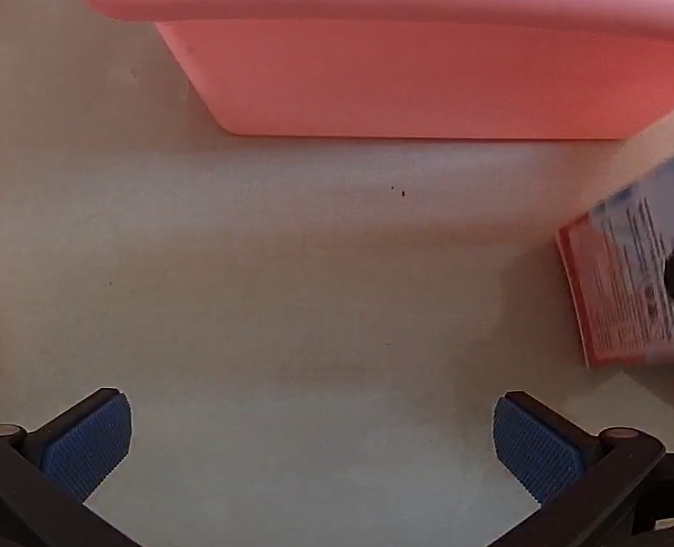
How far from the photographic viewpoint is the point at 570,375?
287mm

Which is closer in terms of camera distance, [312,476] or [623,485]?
[623,485]

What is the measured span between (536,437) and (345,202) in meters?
0.197

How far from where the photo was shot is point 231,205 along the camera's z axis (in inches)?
11.62

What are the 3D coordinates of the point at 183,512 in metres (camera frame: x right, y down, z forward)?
(-0.072, 0.115, 0.270)

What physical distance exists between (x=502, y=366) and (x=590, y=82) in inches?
5.47

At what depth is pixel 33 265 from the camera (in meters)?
0.287

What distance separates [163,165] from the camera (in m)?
0.298

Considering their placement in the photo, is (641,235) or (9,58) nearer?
(641,235)

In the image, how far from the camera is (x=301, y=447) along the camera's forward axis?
0.277 metres

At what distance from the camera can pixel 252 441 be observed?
10.88 inches

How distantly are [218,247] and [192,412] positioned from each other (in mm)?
81

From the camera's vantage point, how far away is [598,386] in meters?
0.287

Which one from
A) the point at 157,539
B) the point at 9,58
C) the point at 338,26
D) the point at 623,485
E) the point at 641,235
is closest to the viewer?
the point at 623,485

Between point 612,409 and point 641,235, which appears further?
point 612,409

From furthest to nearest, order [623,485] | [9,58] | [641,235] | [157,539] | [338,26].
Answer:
[9,58], [157,539], [641,235], [338,26], [623,485]

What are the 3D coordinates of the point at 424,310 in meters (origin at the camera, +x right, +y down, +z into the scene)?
(0.042, 0.018, 0.289)

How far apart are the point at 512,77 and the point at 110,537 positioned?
214 mm

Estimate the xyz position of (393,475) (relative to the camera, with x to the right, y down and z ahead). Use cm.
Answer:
(2.7, 9.5, 27.6)

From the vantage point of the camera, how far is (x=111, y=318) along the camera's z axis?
0.284m

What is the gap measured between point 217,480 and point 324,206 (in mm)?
142

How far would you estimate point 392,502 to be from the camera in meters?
0.273
